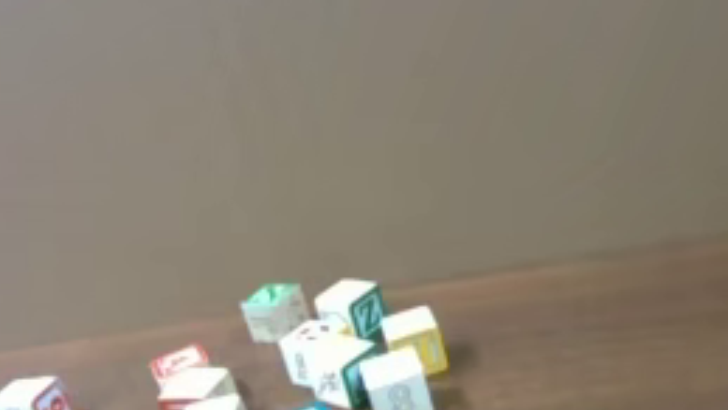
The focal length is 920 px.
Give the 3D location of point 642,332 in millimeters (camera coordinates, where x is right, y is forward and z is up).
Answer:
(159, 502, -73)

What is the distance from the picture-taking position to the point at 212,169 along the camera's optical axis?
0.66 m

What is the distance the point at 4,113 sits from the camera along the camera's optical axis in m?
0.67

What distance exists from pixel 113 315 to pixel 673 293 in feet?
1.36

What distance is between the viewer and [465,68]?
0.59m

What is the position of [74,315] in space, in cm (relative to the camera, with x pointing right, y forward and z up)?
(-21.1, 72.5, -8.5)

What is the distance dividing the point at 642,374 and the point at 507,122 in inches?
8.19

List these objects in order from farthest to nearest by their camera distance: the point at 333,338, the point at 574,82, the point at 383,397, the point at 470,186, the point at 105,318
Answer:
the point at 105,318
the point at 470,186
the point at 574,82
the point at 333,338
the point at 383,397

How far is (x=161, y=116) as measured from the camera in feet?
2.13

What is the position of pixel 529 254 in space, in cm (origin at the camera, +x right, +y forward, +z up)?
(11.7, 63.3, -3.4)

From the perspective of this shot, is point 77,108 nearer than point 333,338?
No

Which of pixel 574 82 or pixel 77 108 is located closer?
pixel 574 82

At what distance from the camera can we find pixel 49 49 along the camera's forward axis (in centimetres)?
64.7

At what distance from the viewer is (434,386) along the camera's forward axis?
1.663 ft

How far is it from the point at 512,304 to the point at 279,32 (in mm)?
228

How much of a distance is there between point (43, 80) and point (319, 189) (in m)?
0.19

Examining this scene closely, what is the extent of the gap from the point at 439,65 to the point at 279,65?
0.10 m

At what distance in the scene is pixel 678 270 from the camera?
0.56 m

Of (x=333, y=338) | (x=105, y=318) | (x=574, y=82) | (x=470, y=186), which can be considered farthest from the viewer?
(x=105, y=318)

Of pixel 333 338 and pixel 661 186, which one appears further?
pixel 661 186

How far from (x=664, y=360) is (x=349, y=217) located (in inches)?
10.25

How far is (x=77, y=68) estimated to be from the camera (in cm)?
64.8

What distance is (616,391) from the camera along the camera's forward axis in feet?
1.48
